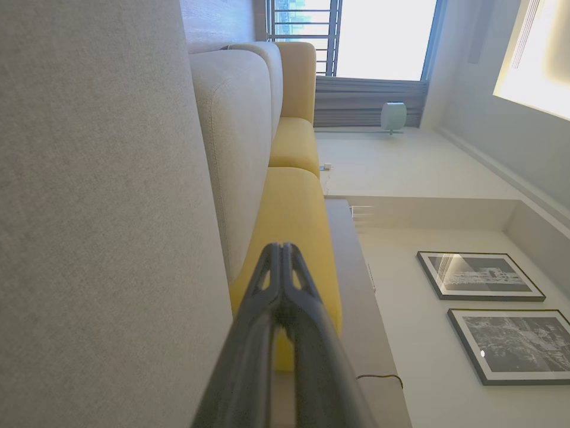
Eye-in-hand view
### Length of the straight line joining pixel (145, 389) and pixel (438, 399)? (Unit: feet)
About 4.2 feet apart.

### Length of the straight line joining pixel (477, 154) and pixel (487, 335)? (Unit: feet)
About 6.9 feet apart.

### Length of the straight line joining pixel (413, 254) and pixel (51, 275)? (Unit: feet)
About 6.8 feet apart.

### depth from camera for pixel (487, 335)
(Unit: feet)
It's about 4.5 feet away.

